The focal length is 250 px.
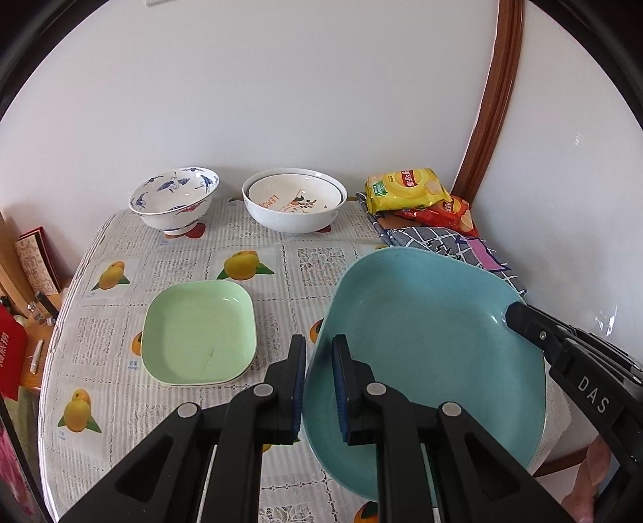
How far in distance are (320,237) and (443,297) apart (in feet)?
1.056

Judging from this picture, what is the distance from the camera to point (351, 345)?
0.136 meters

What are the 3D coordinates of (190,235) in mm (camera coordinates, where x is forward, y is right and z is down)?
(414, -237, -83)

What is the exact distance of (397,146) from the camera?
53.6 centimetres

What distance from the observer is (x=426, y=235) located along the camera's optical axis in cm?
43.3

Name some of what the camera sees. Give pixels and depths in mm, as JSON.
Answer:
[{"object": "blue-and-white crane bowl", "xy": [174, 198], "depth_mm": 440}, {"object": "green square plate", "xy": [199, 331], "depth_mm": 283}, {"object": "large blue plate", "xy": [425, 334], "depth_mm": 145}]

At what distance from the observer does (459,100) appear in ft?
1.465

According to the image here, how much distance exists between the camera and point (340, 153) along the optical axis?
52.4 centimetres

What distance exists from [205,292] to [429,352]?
27.9cm

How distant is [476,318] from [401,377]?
72 millimetres

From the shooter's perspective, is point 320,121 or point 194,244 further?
point 320,121

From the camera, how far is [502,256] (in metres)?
0.555

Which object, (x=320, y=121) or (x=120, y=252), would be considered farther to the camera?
(x=320, y=121)

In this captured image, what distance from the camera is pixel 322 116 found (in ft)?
1.477

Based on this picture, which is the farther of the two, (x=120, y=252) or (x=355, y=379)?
(x=120, y=252)

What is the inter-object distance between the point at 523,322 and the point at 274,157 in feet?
1.749

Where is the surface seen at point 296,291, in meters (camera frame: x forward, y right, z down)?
(0.361, -0.031, 0.016)

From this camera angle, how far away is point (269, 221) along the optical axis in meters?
0.395
